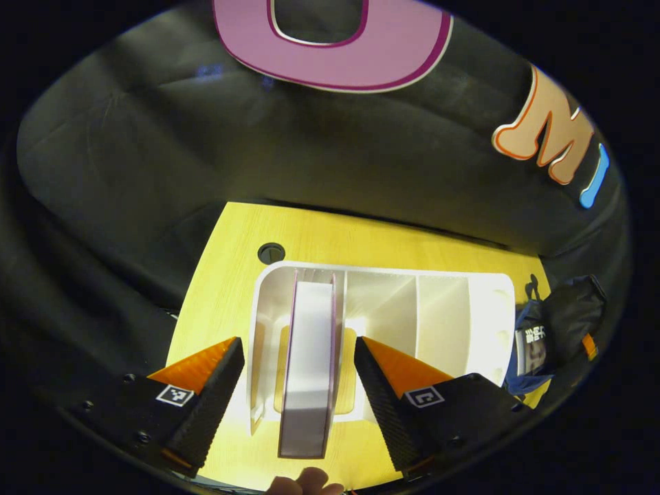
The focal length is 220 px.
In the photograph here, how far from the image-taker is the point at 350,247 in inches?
17.80

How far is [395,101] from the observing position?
7.73 inches

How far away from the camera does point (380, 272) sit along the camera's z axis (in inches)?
9.37

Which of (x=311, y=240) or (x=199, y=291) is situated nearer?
(x=199, y=291)

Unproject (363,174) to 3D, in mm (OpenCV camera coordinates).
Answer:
(56, -131, 332)

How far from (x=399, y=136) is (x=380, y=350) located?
27.9cm

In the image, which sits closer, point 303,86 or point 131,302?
point 303,86

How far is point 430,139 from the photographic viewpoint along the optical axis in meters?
0.243

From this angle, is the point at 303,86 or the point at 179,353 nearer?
the point at 303,86

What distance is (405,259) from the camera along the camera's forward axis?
0.458 metres

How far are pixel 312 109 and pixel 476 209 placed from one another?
1.201 feet

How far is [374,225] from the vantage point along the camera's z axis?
0.497 metres

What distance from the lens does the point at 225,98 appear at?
19.7 cm

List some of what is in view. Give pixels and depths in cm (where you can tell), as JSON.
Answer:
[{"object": "book", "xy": [307, 371]}, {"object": "bookshelf", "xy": [454, 324], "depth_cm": 27.0}]

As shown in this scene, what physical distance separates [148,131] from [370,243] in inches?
18.95

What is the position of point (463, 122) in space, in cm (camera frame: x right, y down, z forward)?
(17.8, -18.0, 19.9)

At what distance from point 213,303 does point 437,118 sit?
1.515ft

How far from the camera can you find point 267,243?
41.9cm
